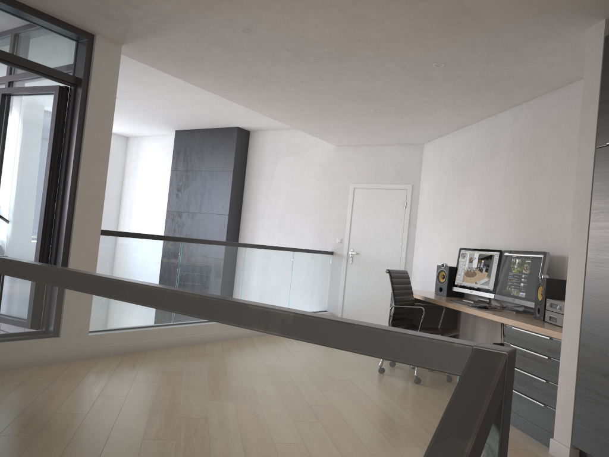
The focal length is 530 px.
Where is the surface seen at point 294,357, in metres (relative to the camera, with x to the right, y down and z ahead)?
(-0.02, 0.25, 1.01)

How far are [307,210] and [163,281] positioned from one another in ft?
11.2

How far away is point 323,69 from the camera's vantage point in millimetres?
4649

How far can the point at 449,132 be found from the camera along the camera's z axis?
648cm

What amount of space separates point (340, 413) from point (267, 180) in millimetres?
7879

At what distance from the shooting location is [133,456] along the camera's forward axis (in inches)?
48.6

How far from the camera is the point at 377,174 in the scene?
761 centimetres

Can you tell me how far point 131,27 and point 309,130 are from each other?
331 centimetres

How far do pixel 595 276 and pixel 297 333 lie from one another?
2716 mm

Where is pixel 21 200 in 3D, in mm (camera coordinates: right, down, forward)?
(-2399, -235, 4474)

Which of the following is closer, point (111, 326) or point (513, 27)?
point (111, 326)

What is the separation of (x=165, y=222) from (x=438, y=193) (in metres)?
5.48

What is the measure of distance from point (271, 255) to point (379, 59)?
311cm

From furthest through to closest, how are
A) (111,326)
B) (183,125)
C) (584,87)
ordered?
1. (183,125)
2. (584,87)
3. (111,326)

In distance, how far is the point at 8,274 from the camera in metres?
1.57

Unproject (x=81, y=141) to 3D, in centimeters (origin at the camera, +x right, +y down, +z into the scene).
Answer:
(-183, -71, 434)

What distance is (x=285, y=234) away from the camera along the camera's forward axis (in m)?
8.42

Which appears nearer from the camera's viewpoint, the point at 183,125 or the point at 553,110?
the point at 553,110

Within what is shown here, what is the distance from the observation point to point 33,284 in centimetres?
153

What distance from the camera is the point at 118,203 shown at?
1075cm

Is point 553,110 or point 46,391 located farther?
point 553,110

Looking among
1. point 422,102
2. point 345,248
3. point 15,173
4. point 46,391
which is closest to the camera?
point 46,391

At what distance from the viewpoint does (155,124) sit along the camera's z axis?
922cm
